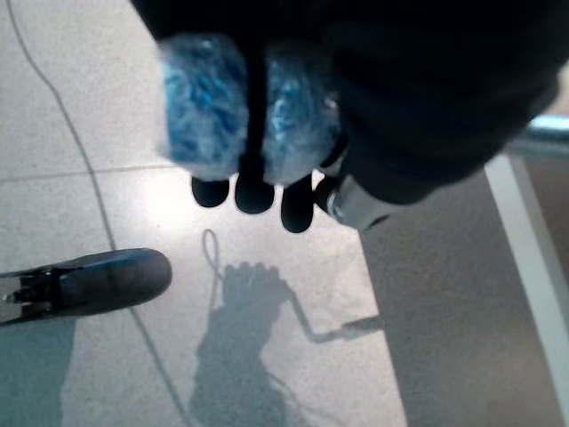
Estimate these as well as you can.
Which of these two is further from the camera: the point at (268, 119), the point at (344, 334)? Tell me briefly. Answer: It would be the point at (344, 334).
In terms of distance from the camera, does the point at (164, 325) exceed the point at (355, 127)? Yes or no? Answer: Yes.
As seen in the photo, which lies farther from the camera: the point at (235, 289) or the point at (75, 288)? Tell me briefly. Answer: It's the point at (235, 289).
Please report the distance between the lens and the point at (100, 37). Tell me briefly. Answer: It's roughly 410mm from the lens.
